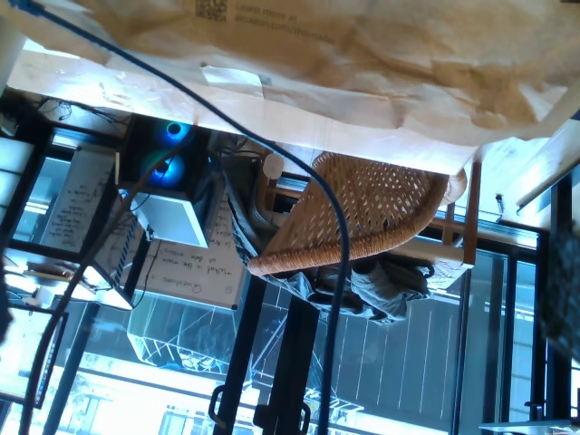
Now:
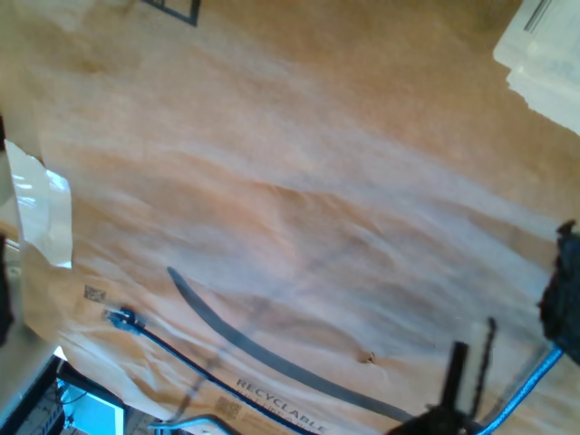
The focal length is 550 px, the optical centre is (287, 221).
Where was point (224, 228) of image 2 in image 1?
out of view
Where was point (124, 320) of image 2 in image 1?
out of view
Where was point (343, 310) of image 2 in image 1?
out of view
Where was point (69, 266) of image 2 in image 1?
out of view
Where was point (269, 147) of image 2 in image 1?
out of view
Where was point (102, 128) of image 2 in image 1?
out of view
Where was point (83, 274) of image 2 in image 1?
out of view
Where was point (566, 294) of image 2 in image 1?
on the gripper
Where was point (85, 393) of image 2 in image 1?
[149, 196]
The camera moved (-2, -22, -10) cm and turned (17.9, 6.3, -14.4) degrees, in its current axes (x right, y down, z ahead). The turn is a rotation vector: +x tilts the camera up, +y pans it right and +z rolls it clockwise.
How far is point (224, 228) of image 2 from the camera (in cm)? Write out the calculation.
Same point in image 1: out of view, so can't triangulate
Estimated depth ≈ 34.2 cm
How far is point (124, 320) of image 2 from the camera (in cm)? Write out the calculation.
Same point in image 1: out of view, so can't triangulate
Estimated depth ≈ 48.3 cm
